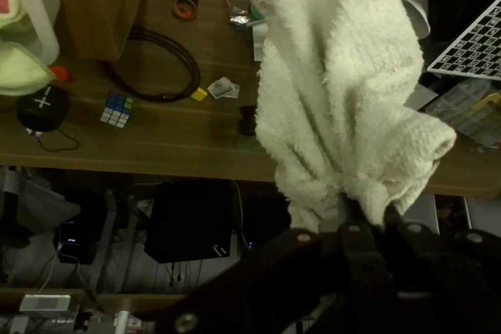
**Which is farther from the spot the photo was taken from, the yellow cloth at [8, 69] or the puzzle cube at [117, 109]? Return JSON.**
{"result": "puzzle cube"}

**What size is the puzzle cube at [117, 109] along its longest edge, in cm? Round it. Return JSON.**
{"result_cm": 8}

